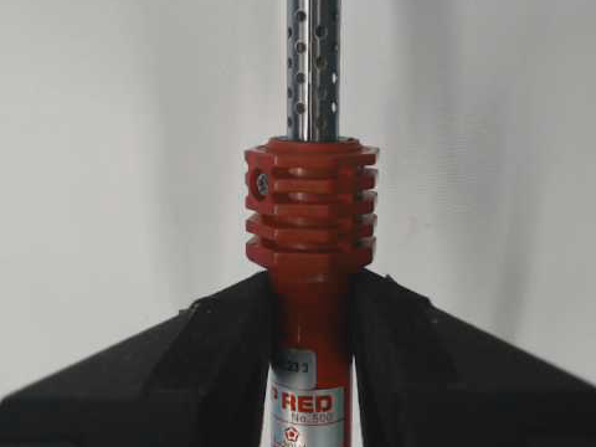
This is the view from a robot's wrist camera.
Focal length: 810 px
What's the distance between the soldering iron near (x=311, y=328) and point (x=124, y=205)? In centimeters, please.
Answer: The distance is about 9.3 cm.
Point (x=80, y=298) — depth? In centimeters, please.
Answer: It's roughly 23.5 cm from the lens.
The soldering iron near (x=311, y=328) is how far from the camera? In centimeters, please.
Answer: The soldering iron near (x=311, y=328) sits about 14.8 cm away.
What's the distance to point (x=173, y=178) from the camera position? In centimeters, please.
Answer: 22.0 cm or so.
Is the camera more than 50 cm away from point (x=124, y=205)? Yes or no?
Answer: no
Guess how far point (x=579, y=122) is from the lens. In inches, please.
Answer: Its depth is about 8.7 in.
